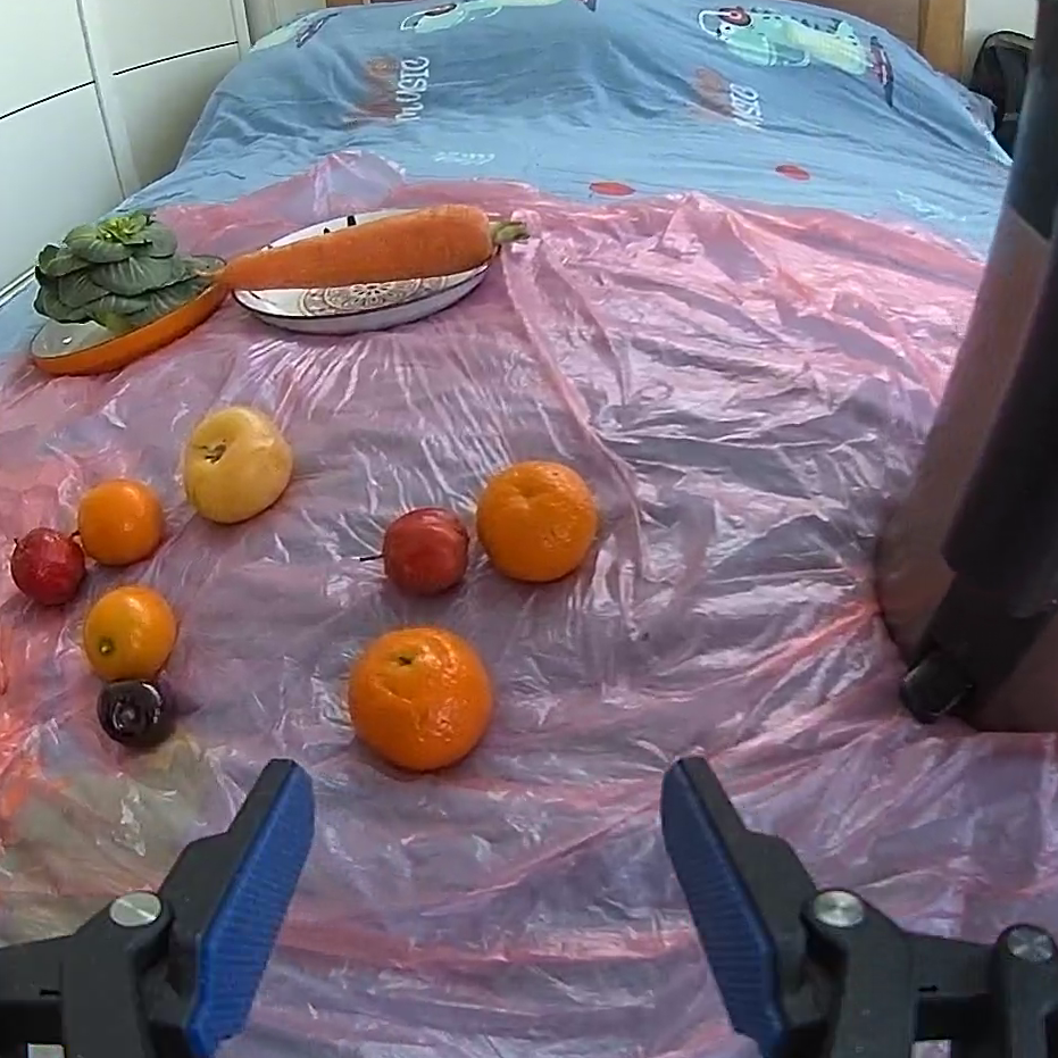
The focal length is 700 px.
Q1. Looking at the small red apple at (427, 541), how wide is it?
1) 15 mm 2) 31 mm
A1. 2

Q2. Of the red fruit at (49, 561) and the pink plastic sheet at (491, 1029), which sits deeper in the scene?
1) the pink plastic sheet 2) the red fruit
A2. 2

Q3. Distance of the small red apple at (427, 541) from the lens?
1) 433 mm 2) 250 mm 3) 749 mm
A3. 2

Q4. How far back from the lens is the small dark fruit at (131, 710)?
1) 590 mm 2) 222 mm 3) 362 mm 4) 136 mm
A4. 2

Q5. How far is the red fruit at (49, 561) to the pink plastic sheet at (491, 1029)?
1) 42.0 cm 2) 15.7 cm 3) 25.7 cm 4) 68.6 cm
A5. 3

